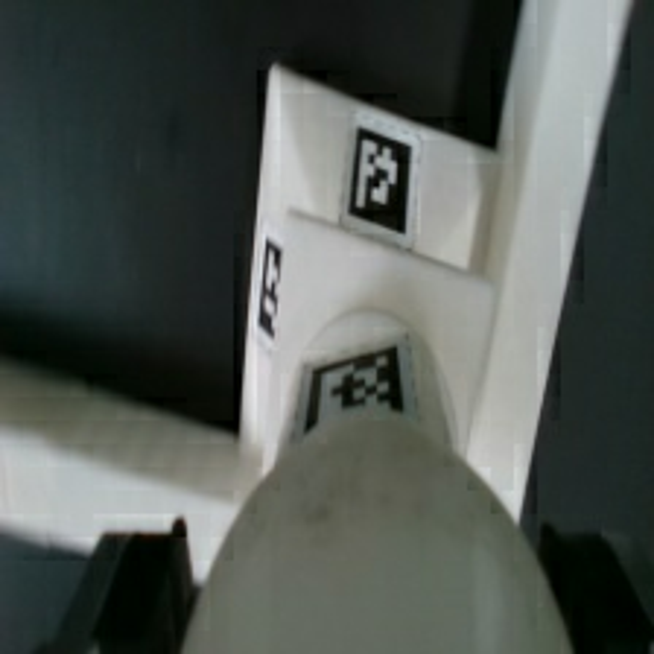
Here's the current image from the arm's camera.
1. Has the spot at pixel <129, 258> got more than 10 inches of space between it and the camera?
nope
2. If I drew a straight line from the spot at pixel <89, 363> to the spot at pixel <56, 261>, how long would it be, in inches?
1 inch
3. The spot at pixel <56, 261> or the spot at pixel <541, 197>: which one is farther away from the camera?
the spot at pixel <56, 261>
